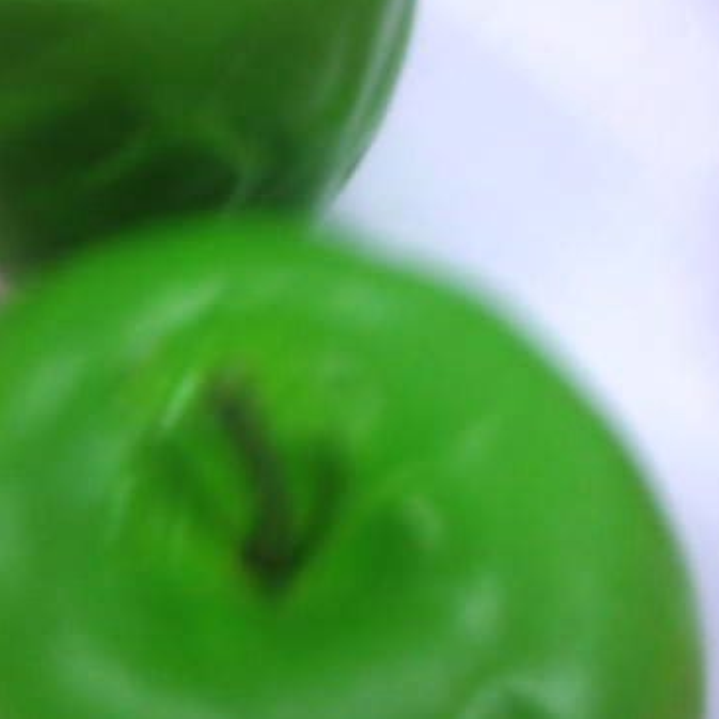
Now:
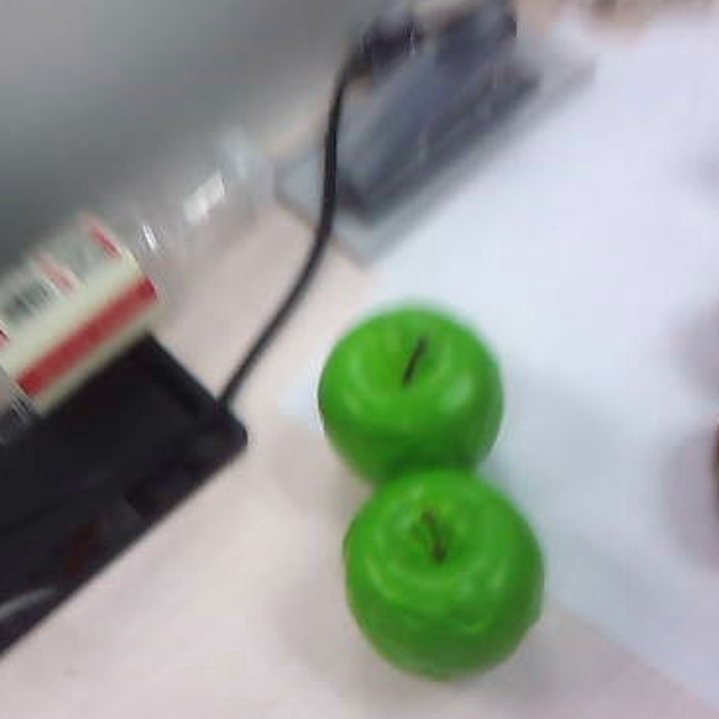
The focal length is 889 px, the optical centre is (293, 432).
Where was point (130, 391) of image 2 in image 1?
out of view
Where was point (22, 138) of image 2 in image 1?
out of view
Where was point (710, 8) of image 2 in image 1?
out of view
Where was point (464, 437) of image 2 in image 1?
[306, 67]
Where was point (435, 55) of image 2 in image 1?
out of view
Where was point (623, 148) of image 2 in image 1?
out of view
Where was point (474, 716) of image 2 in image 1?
out of view
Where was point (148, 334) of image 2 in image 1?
out of view
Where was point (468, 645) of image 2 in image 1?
out of view
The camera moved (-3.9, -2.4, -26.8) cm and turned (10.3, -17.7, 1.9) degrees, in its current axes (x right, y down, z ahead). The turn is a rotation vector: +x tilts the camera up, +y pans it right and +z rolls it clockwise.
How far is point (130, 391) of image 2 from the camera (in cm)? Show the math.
Match in image 1: out of view, so can't triangulate
Depth by eye ≈ 45.8 cm
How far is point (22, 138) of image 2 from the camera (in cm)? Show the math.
Match in image 1: out of view, so can't triangulate
Depth by eye ≈ 42.9 cm
